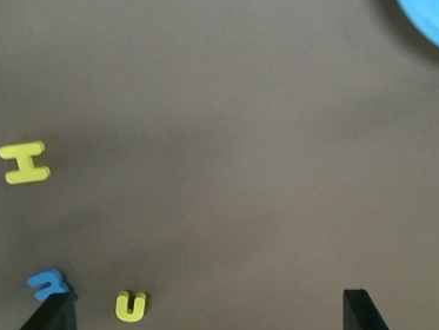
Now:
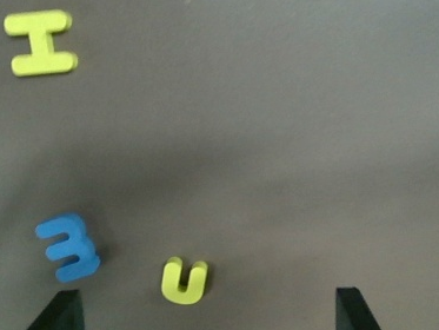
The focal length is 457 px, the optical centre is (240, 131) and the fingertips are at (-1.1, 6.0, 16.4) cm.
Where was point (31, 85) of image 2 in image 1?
[19, 189]
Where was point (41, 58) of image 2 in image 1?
[25, 172]
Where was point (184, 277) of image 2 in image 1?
[130, 303]
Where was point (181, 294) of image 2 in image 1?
[129, 314]
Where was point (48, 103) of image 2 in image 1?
[32, 199]
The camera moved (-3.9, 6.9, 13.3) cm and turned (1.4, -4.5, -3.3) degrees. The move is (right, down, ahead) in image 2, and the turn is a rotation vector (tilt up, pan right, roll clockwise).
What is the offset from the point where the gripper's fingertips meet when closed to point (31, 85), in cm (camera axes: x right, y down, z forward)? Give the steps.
Same point in image 1: (19, 189)
Lens distortion: small
With the camera's turn undone = (19, 189) rotated by (-1.4, 4.5, 3.3) degrees = (58, 187)
Parallax in y = 187 − 85 = 102 px
Pixels from centre = 187 − 131 = 56 px
Depth = (focal length × move down − pixels from centre × move ahead) ÷ parallax = (457 × 6.9 − 56 × 13.3) ÷ 102 = (3153.3 − 744.8) ÷ 102 = 2408.5 ÷ 102 = 23.6 cm
Right of the camera = (x − centre x) × depth ÷ focal length = (31 − 240) × 23.6 ÷ 457 = -10.8 cm
Down from the camera = (y − centre y) × depth ÷ focal length = (85 − 131) × 23.6 ÷ 457 = -2.4 cm
Offset = (right, down, depth) − fingertips = (-10.8, -2.4, 23.6) − (-1.1, 6.0, 16.4) = (-9.7, -8.4, 7.2) cm
Between the fingers? no
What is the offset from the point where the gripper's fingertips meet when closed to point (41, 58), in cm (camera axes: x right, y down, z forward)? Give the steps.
Same point in image 1: (25, 172)
Lens distortion: small
With the camera's turn undone = (25, 172) rotated by (-1.4, 4.5, 3.3) degrees = (65, 171)
Parallax in y = 171 − 58 = 113 px
Pixels from centre = 171 − 131 = 40 px
Depth = (focal length × move down − pixels from centre × move ahead) ÷ parallax = (457 × 6.9 − 40 × 13.3) ÷ 113 = (3153.3 − 532) ÷ 113 = 2621.3 ÷ 113 = 23.2 cm
Right of the camera = (x − centre x) × depth ÷ focal length = (41 − 240) × 23.2 ÷ 457 = -10.1 cm
Down from the camera = (y − centre y) × depth ÷ focal length = (58 − 131) × 23.2 ÷ 457 = -3.7 cm
Offset = (right, down, depth) − fingertips = (-10.1, -3.7, 23.2) − (-1.1, 6.0, 16.4) = (-9.0, -9.7, 6.8) cm
Between the fingers? no
